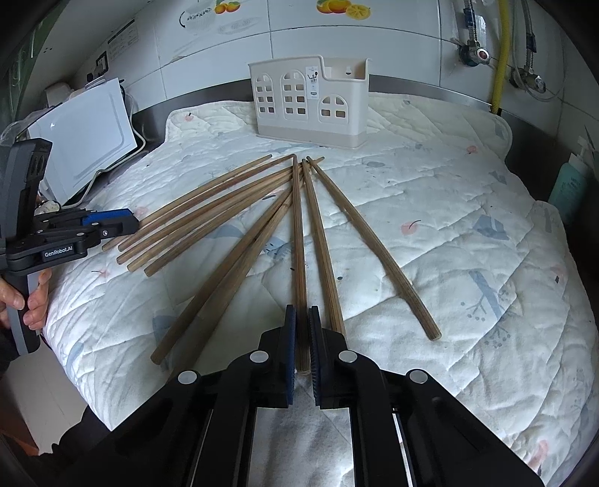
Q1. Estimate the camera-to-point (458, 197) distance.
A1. About 8.1 inches.

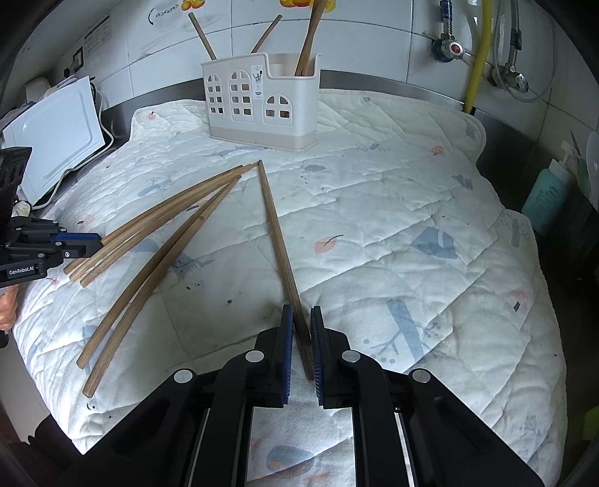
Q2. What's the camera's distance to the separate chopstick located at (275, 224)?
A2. About 7.2 inches.

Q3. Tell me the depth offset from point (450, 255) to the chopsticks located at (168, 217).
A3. About 1.2 inches.

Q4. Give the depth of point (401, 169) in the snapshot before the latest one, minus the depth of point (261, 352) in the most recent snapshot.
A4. 7.0 inches.

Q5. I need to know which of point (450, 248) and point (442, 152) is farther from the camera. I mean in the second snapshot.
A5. Point (442, 152).

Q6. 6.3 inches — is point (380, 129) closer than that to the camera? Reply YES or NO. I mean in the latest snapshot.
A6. NO.

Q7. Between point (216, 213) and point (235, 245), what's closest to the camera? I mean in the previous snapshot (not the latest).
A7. Point (235, 245).

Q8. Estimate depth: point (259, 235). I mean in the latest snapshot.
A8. About 7.0 inches.

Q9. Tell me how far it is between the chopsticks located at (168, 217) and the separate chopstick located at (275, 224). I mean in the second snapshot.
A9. About 4.2 inches.

